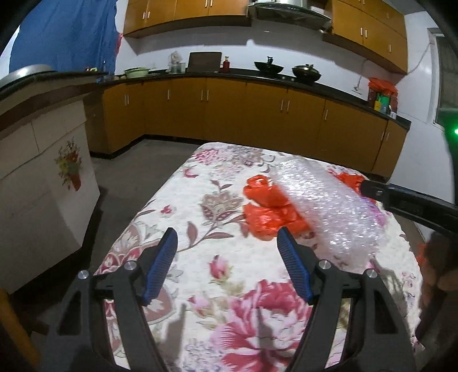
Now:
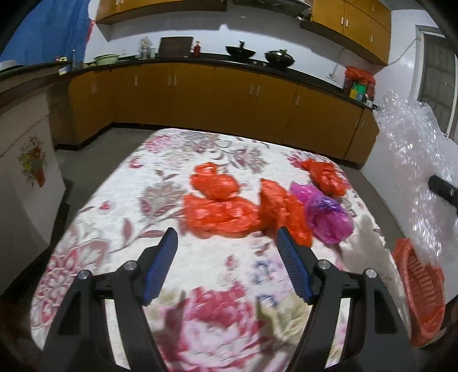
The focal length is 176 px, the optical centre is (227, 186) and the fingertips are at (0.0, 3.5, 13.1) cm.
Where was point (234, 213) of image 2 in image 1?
[290, 218]
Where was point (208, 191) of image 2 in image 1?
[264, 200]
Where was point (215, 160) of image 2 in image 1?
[263, 172]
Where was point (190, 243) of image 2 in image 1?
[252, 243]
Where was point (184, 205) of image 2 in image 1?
[244, 211]
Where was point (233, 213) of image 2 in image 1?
[289, 218]
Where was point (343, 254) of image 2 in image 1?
[375, 256]
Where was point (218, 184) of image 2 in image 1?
[274, 194]
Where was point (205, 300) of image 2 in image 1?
[269, 290]
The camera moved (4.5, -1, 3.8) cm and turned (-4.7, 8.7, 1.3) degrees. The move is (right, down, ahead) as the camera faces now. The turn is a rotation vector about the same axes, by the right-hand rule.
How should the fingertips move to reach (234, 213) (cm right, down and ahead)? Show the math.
Match in image 1: (290, 218)
Lens distortion: too large to triangulate
Depth ≈ 22.6 cm
Right of the camera = (x - centre x) × depth / focal length = (234 - 227) × 22.6 / 176 = 0.9 cm
Down from the camera = (y - centre y) × depth / focal length = (213 - 186) × 22.6 / 176 = 3.5 cm
From the fingertips = (right, down, depth) - fingertips = (0.9, 3.5, 22.6) - (0.0, 3.5, 13.1) = (0.9, 0.0, 9.5) cm
Between the fingers? no
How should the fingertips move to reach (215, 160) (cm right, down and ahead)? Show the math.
Match in image 1: (263, 172)
Lens distortion: small
Without the rotation = (263, 172) rotated by (4.7, -8.7, -1.3) degrees = (236, 157)
Disparity in x = 236 - 215 = 21 px
Pixels from centre = 236 - 227 = 9 px
Depth = (focal length × move right - pixels from centre × move ahead) / disparity = (176 × 4.5 - 9 × 3.8) / 21 = (792 - 34.2) / 21 = 757.8 / 21 = 36.1 cm
Right of the camera ≈ -2.6 cm
Down from the camera ≈ -5.5 cm
From the fingertips = (right, down, depth) - fingertips = (-2.6, -5.5, 36.1) - (0.0, 3.5, 13.1) = (-2.6, -9.0, 23.0) cm
Between the fingers? no
